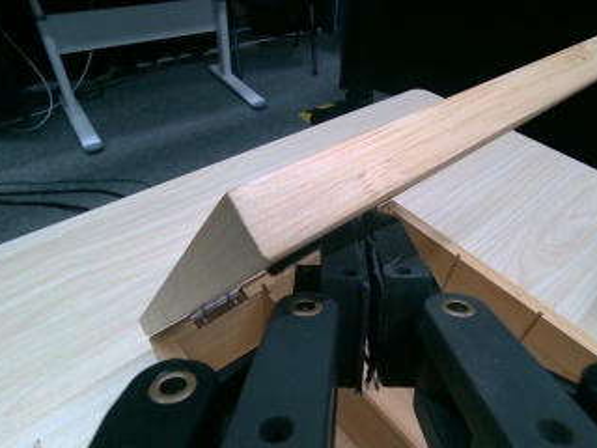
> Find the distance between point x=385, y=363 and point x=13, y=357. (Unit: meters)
About 0.348 meters
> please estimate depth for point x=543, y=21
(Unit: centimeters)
About 98.7 centimeters
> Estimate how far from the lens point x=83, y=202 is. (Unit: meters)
About 1.423 meters
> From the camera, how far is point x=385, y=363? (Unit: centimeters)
About 8.1 centimeters
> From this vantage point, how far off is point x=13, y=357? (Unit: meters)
About 0.324 meters
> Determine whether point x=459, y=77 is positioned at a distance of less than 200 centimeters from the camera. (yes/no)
Yes
